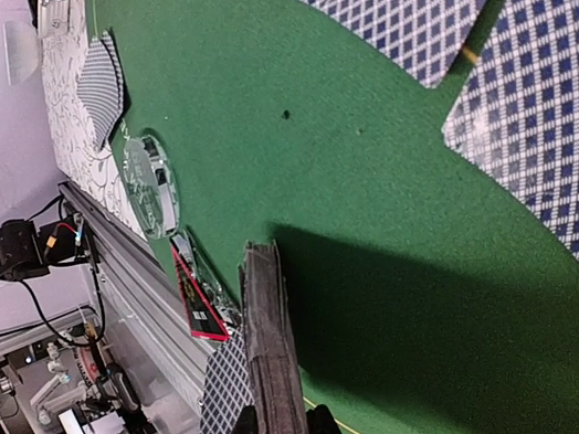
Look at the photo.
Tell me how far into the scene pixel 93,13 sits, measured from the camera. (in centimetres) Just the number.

22.8

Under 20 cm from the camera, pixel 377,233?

yes

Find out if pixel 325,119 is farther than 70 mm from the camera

yes

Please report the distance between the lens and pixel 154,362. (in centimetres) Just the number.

38.4

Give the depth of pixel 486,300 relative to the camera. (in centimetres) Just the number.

7.6

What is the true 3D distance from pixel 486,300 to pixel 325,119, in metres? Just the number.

0.061

